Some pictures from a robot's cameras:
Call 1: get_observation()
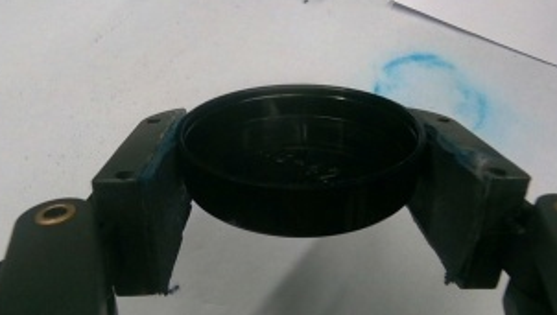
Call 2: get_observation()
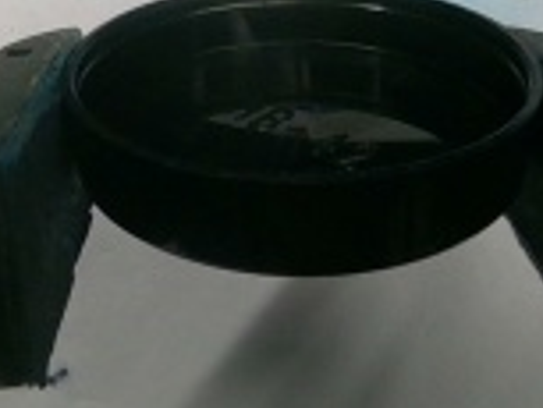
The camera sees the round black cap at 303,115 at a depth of 97 mm.
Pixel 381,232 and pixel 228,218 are 13 mm apart.
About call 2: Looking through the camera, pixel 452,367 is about 133 mm away.
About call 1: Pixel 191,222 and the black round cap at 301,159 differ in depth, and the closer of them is the black round cap at 301,159.
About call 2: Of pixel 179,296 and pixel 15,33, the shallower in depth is pixel 179,296.
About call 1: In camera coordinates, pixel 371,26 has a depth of 196 mm.
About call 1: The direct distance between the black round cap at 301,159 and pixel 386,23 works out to 127 mm.
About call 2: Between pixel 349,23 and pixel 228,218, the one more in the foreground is pixel 228,218.
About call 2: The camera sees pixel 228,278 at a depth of 141 mm.
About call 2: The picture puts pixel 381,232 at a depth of 68 mm.
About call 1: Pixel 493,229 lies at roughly 62 mm from the camera.
